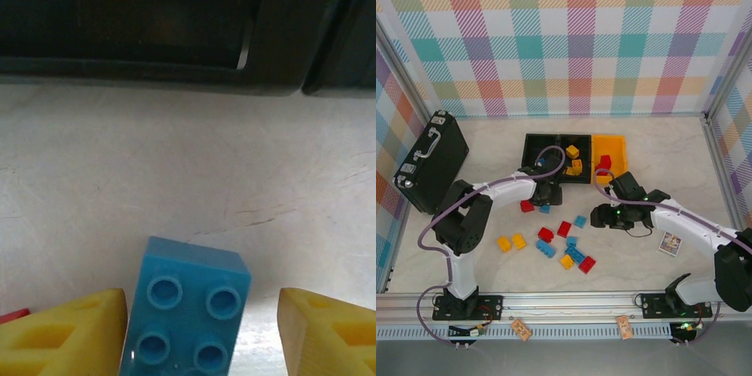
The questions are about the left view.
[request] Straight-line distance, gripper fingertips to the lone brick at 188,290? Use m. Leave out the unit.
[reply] 0.013
